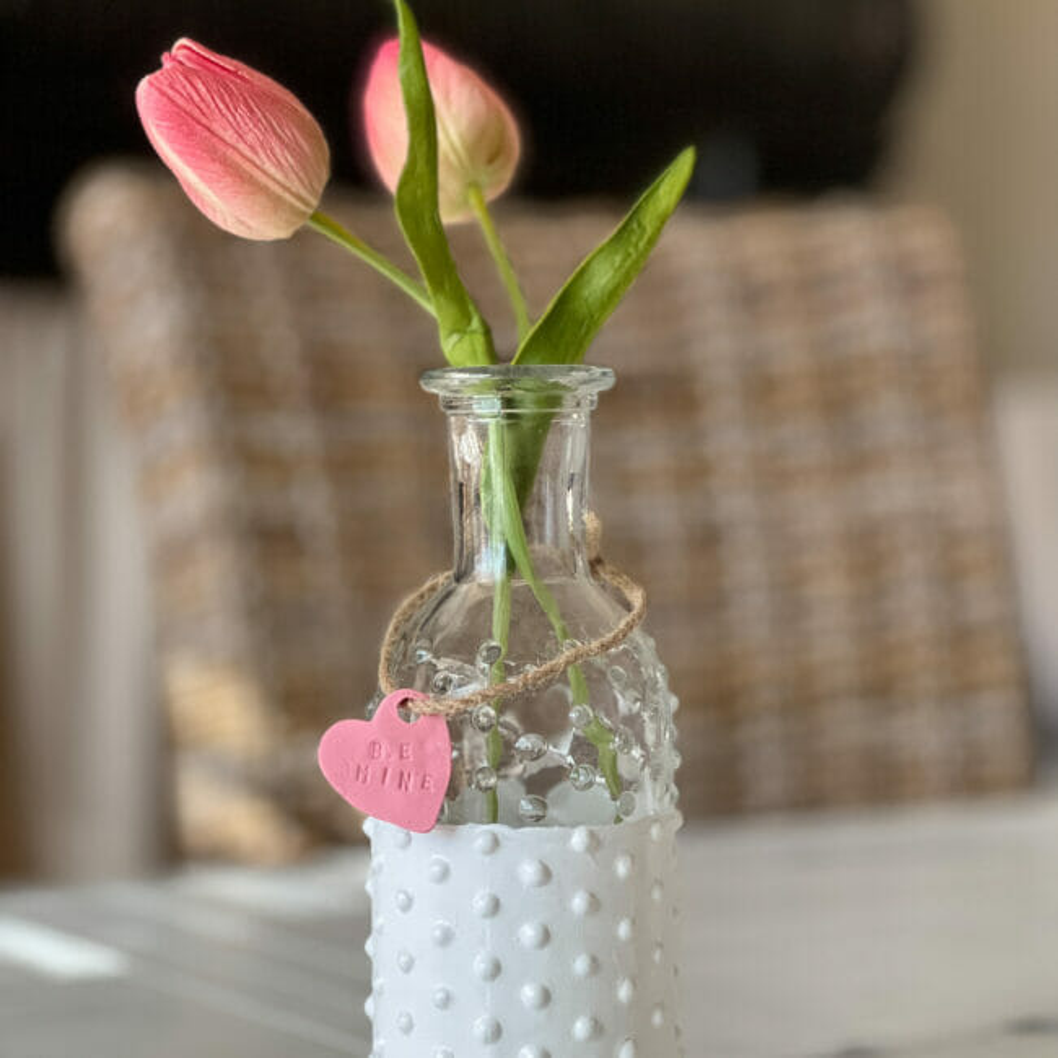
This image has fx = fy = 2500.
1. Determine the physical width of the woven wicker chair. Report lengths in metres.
0.504 m.
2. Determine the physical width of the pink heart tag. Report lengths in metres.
0.030 m.
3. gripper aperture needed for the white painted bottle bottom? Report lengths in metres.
0.068 m.
